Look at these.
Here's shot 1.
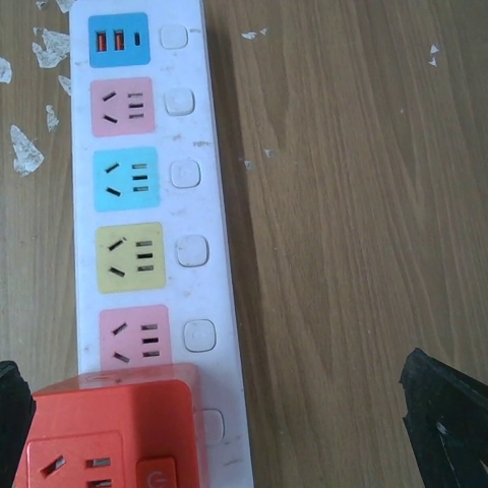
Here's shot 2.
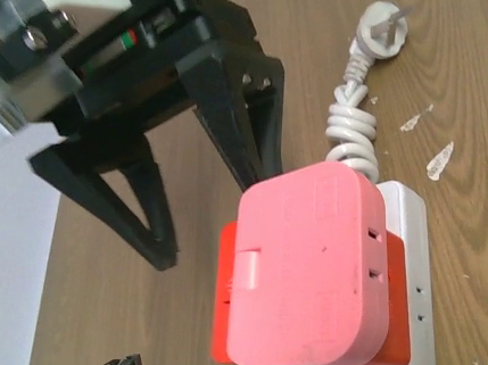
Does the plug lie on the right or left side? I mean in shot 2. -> Right
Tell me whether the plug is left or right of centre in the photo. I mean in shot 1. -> Left
